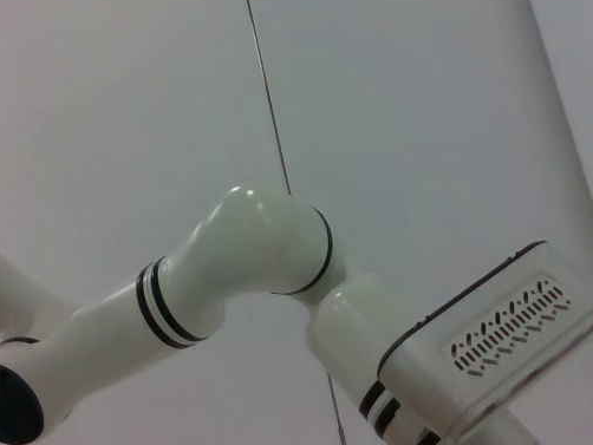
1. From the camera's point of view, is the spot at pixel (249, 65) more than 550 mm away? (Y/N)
Y
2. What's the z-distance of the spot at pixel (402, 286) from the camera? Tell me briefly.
I'd say 850 mm.
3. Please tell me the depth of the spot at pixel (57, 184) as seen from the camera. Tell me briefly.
I'd estimate 835 mm.
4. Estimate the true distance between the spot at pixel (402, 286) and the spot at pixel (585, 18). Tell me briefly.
I'd say 377 mm.
